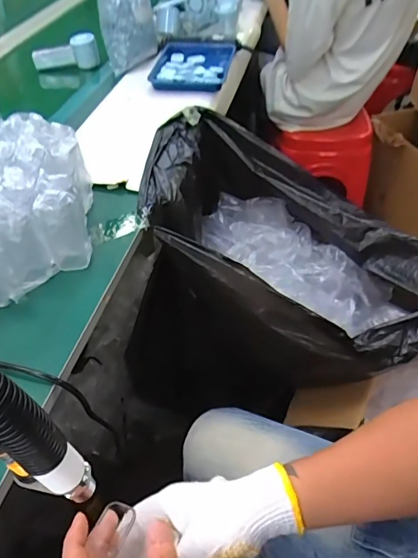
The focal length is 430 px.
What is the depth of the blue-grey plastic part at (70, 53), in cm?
105.9
